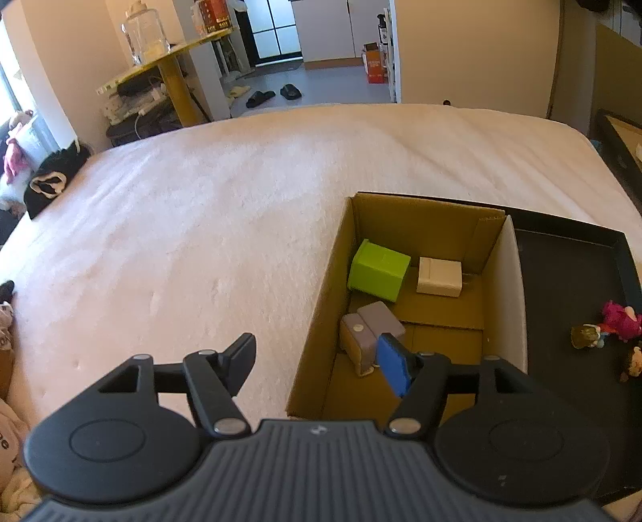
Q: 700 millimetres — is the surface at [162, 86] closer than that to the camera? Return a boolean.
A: false
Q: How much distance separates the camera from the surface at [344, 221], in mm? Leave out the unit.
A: 246
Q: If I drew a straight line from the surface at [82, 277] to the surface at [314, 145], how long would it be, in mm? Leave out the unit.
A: 492
